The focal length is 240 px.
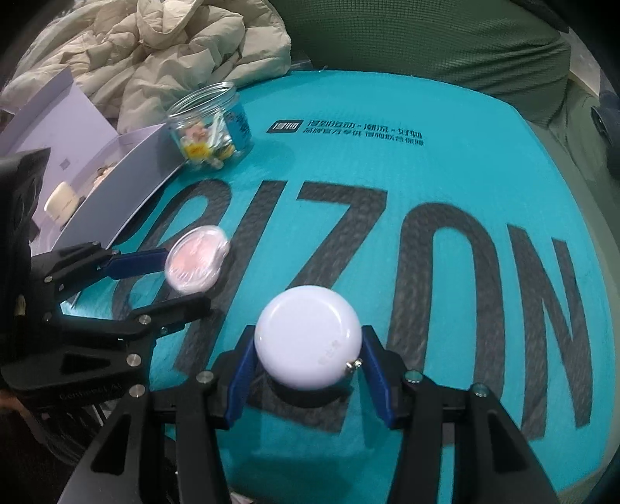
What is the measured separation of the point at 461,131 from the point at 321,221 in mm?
235

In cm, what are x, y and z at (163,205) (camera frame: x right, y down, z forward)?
(-15.1, -6.5, 21.1)

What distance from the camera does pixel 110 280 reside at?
0.170 meters

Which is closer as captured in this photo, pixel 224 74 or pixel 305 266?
pixel 305 266

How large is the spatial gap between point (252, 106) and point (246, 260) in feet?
0.980

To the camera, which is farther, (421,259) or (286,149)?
(286,149)

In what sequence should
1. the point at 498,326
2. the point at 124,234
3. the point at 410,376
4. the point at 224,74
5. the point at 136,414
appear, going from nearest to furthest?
the point at 136,414 → the point at 410,376 → the point at 498,326 → the point at 124,234 → the point at 224,74

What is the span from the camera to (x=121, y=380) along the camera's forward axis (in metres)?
0.065

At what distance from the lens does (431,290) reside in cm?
13.2

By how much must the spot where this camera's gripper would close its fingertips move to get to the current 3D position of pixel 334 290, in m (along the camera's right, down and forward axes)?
(0.015, -0.023, 0.012)

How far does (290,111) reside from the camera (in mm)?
277

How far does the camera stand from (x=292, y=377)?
0.295 ft

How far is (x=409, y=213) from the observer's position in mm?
163

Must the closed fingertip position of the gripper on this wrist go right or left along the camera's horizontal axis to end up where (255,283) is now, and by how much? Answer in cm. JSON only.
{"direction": "left", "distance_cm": 3.5}

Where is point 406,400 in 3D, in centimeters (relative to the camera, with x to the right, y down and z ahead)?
(3.2, 4.3, 6.3)

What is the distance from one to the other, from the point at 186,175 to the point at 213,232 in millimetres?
124

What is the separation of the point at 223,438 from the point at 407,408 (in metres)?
0.102

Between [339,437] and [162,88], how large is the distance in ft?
1.751

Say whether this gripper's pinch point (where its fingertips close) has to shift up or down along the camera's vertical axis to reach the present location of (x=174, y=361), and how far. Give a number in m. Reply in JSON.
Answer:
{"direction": "down", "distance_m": 0.024}

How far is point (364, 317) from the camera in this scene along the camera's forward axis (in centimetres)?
13.1

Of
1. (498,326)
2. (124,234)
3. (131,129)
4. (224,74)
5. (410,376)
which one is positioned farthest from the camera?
(224,74)

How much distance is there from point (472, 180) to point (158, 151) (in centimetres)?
32.0

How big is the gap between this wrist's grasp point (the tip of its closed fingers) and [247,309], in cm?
4.2

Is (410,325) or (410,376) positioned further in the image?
(410,325)

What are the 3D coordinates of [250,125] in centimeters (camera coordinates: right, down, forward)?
(-7.6, -19.2, 27.2)

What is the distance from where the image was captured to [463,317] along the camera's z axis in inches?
4.72

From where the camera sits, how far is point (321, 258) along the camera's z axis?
0.154 metres
